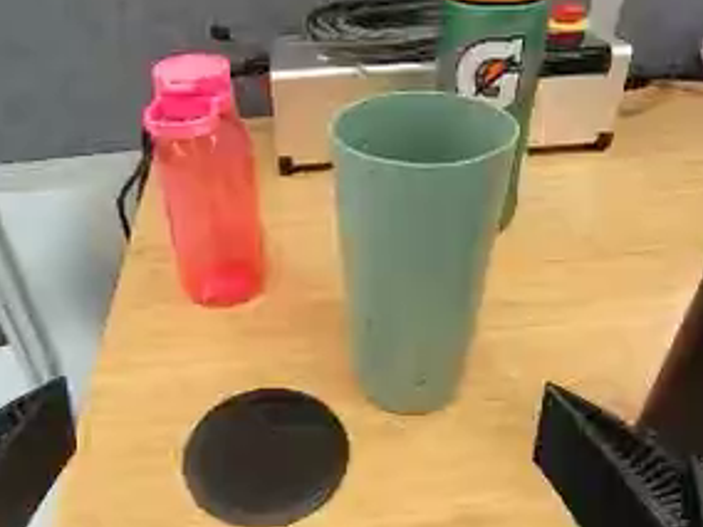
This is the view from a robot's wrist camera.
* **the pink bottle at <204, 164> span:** 18 centimeters
